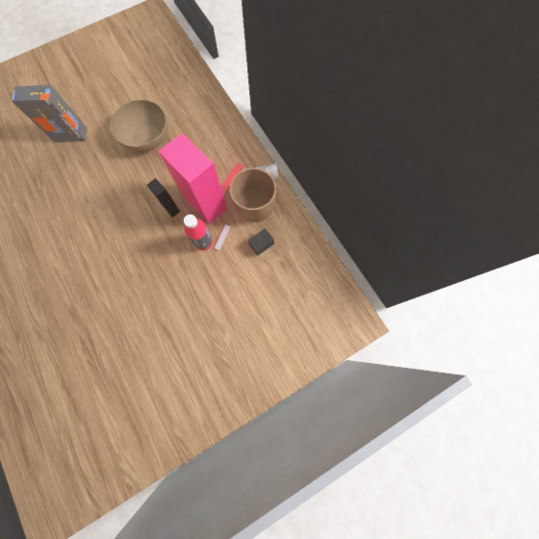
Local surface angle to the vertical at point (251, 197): 90°
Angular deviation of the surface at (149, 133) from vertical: 90°
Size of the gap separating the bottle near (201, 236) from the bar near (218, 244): 1.2 cm
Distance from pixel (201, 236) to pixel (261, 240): 16.4 cm
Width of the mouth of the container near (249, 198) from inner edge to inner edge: 11.7 cm
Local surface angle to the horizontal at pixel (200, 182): 90°
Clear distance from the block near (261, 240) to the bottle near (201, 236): 10.5 cm
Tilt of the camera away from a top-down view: 15°
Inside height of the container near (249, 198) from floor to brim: 9.1 cm
